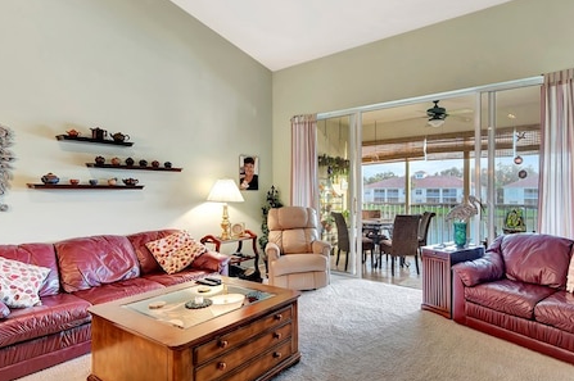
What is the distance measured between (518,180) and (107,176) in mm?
4623

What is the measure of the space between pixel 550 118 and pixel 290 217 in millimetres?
3349

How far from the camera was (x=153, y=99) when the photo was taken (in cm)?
464

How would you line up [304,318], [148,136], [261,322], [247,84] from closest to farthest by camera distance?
[261,322] → [304,318] → [148,136] → [247,84]

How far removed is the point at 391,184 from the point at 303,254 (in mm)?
1723

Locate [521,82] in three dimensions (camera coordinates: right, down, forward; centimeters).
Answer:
(259, -119, 355)

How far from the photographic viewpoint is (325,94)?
5.43 meters

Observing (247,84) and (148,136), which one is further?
(247,84)

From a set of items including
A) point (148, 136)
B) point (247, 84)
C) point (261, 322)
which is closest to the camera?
point (261, 322)

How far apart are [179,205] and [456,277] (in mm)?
3543

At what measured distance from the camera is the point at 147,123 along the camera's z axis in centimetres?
459

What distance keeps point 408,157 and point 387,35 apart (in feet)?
5.60

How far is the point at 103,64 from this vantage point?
166 inches

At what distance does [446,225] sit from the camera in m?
4.61

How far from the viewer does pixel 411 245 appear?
4685mm

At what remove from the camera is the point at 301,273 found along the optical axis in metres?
4.47

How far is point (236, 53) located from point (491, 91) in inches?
147

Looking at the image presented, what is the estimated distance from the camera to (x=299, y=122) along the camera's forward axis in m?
5.70

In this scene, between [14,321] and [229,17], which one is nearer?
[14,321]

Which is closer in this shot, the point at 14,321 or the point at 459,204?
the point at 14,321

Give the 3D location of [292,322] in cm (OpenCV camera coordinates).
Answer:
(5, 98, 265)

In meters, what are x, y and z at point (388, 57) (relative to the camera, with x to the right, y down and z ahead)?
(1.41, -1.84, 4.68)

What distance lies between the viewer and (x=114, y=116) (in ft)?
14.1
